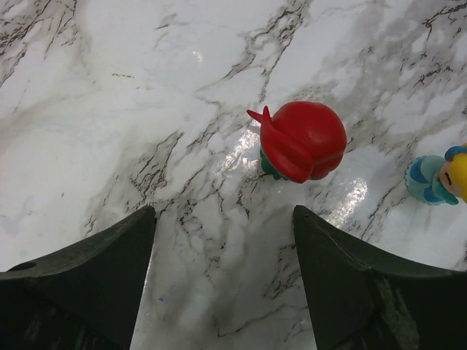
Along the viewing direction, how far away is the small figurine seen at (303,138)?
10.7 cm
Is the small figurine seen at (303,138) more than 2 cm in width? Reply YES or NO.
YES
